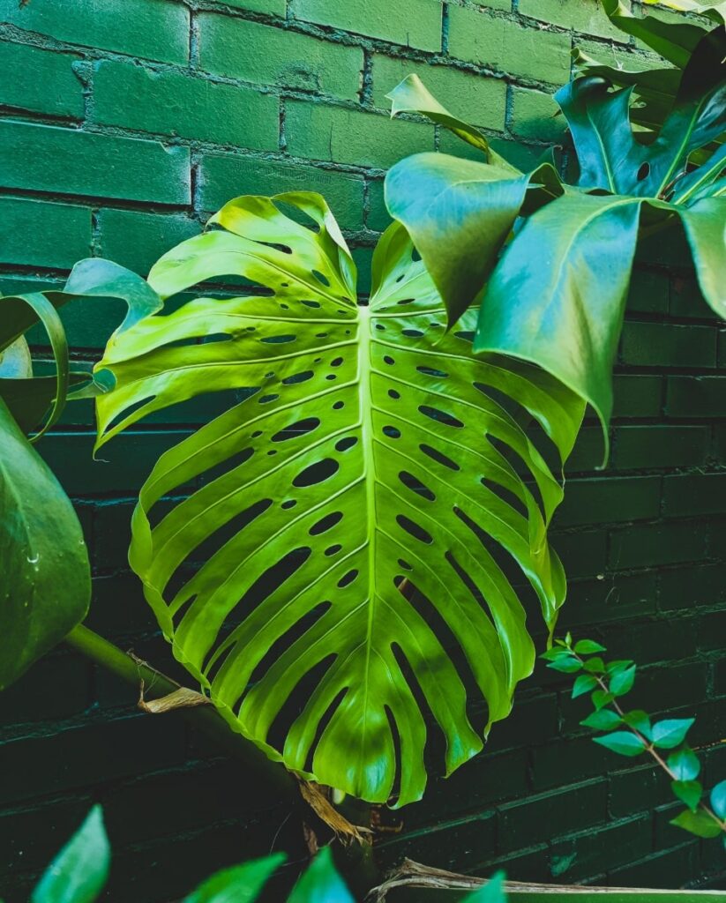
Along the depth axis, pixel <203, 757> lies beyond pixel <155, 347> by 1.0 feet.
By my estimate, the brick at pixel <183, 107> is 4.3 feet from the camera.
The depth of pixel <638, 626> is 5.4 feet.
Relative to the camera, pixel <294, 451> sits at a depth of 3.8 feet.
